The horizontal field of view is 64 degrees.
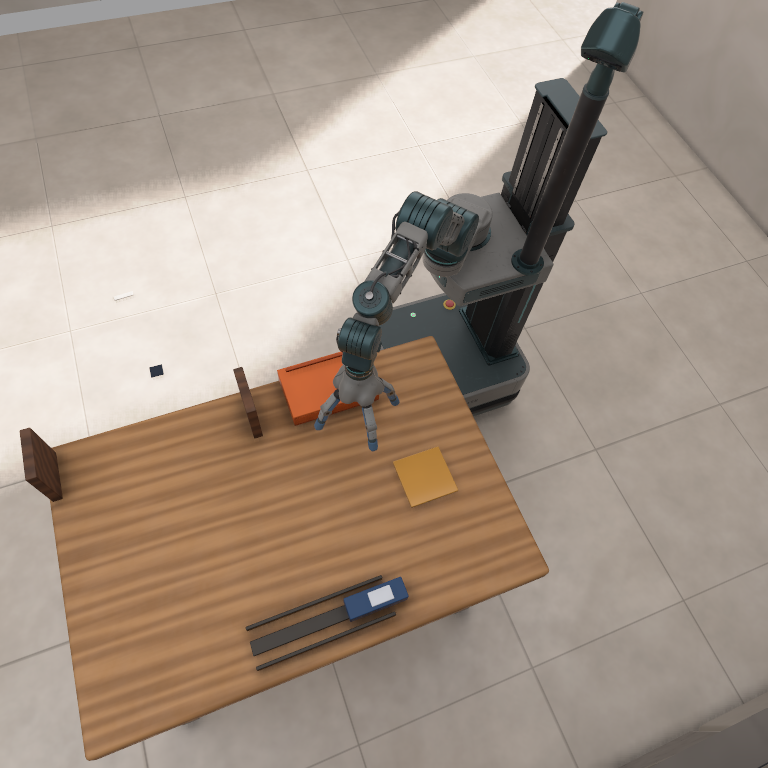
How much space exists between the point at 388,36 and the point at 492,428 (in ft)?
8.38

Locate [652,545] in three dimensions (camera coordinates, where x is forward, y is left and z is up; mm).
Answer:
(2240, -973, -585)

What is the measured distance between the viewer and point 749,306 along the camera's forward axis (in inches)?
110.53

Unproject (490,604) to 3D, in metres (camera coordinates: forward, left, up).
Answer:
(2.105, -0.363, -0.751)

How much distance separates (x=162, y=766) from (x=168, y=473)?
101.5 cm

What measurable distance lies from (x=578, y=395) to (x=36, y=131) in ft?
9.48

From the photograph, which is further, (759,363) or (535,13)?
(535,13)

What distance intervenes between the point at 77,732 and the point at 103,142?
2.59m

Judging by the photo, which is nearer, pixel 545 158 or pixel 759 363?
pixel 545 158

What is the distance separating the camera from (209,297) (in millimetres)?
2651

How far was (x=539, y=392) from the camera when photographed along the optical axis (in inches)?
99.27

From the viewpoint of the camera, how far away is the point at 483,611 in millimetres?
2093

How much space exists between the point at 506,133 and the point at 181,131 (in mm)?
1684

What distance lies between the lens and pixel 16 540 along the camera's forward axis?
2.11 metres

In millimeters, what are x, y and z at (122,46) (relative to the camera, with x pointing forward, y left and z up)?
(3437, 1454, 1877)

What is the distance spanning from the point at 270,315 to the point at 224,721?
151.3cm

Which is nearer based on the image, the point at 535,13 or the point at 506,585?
the point at 506,585

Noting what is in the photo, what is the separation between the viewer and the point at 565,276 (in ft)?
9.28

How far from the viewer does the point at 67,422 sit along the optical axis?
91.85 inches

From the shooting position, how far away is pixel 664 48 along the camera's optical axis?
3283 millimetres

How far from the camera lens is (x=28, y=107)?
3.15 metres

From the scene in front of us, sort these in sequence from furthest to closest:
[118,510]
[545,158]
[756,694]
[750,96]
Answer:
[750,96] → [756,694] → [545,158] → [118,510]

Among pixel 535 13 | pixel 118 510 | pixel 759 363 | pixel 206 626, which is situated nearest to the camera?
pixel 206 626
